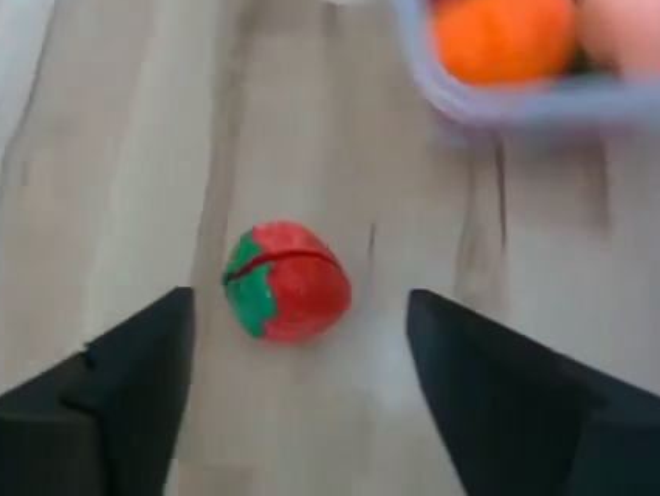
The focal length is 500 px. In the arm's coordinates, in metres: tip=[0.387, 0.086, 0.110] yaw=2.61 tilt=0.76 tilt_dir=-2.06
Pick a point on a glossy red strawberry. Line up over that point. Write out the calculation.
Glossy red strawberry: pixel (285, 279)
Going straight down, the gripper lands at: (293, 370)
Error right in the image ≈ -0.002 m
Error up in the image ≈ 0.025 m
Image right, in the arm's axes = (cos(yaw), sin(yaw)) = (cos(2.61), sin(2.61)) = (-0.862, 0.507)
Image up, in the arm's axes = (-sin(yaw), cos(yaw)) = (-0.507, -0.862)
Move = error right * image right + error up * image up = -0.002 * (-0.862, 0.507) + 0.025 * (-0.507, -0.862) = (-0.011, -0.023) m
New position = tip + move = (0.387, 0.086) + (-0.011, -0.023) = (0.376, 0.063) m
Length of the move = sqrt((-0.011)^2 + (-0.023)^2) = 0.025 m
Lined up before moving (within 0.02 m)? 0.025 >= 0.02, so no
